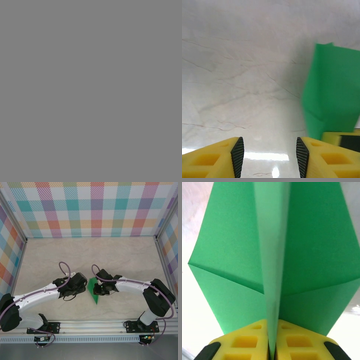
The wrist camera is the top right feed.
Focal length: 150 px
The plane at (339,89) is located 5.1 in from the end effector's fingertips.
